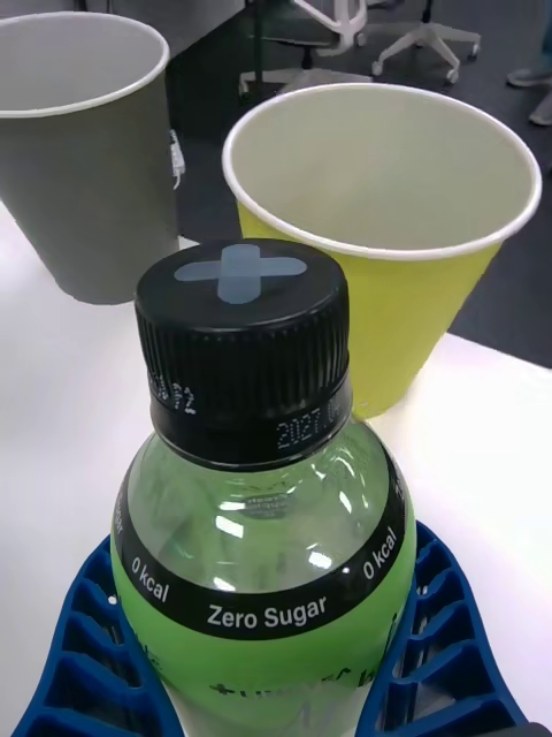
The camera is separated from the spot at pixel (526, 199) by 27.5 cm.
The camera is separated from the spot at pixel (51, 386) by 46.4 cm.
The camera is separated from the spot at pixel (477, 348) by 48.9 cm.
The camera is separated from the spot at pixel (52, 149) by 35.5 cm.
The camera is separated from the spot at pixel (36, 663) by 32.2 cm.
